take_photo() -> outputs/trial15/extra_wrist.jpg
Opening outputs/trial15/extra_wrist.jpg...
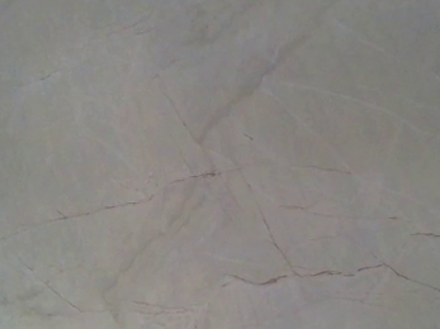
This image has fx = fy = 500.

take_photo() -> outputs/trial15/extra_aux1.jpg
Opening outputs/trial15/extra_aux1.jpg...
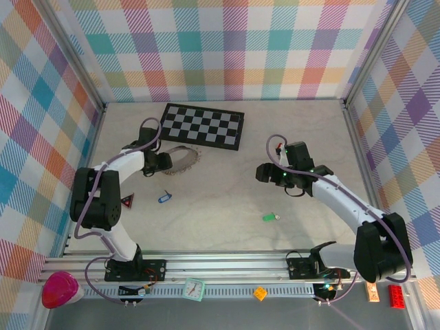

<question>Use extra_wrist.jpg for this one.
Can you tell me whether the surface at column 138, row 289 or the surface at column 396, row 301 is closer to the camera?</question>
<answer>The closer one is the surface at column 396, row 301.</answer>
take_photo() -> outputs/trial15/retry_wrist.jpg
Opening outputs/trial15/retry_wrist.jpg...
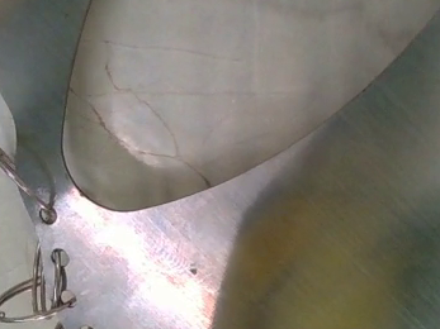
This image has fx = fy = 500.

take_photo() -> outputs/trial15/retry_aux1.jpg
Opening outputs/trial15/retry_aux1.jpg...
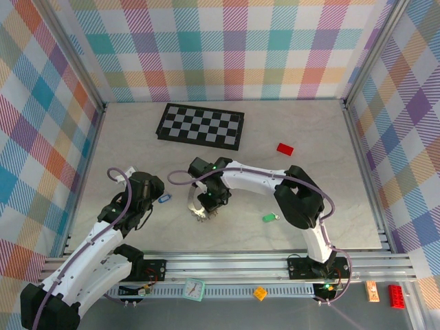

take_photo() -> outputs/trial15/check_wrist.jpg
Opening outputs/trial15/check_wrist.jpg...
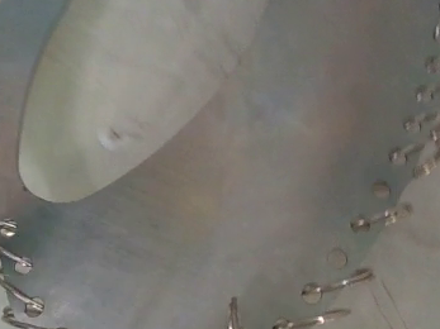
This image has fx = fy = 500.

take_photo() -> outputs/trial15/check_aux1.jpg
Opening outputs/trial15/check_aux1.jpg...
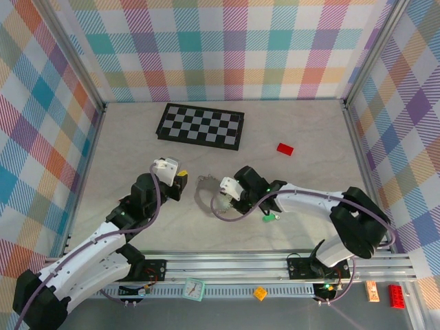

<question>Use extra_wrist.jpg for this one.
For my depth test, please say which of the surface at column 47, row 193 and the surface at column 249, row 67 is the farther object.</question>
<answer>Farther: the surface at column 47, row 193</answer>
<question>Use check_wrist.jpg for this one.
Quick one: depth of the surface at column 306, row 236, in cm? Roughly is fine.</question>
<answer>That's 14 cm.</answer>
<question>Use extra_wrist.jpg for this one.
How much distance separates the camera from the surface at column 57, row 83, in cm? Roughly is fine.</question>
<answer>I'd say 28 cm.</answer>
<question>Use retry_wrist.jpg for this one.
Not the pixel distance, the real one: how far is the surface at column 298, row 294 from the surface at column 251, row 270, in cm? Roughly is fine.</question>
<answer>I get 1 cm.</answer>
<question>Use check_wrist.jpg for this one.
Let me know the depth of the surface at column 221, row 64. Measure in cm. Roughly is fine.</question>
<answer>The surface at column 221, row 64 sits about 15 cm away.</answer>
